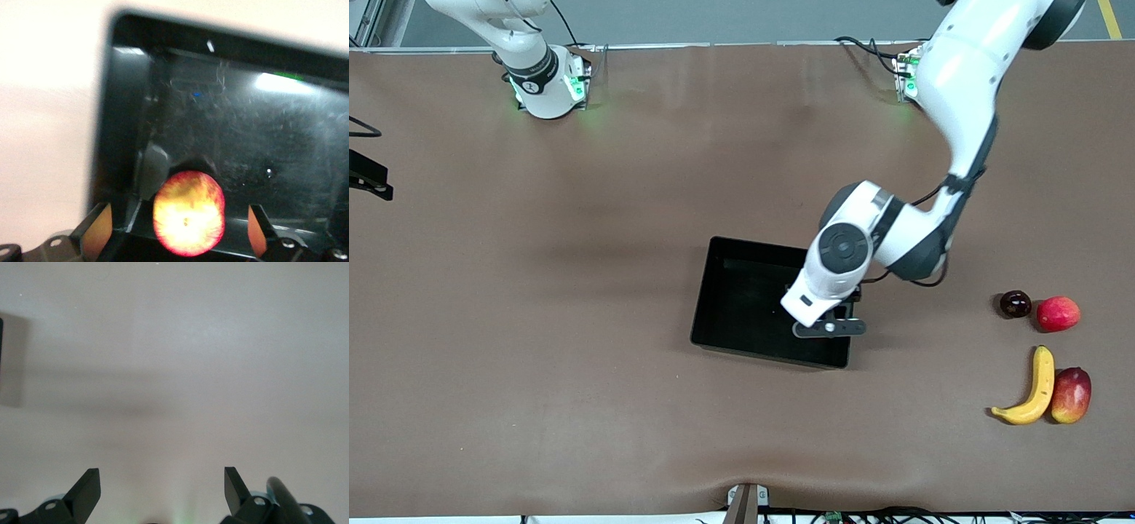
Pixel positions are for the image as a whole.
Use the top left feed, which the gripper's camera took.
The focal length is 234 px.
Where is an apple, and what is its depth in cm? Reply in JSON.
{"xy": [189, 214], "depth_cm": 19.9}
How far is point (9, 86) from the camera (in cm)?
25.6
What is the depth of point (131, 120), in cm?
22.8
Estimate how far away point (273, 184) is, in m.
0.263
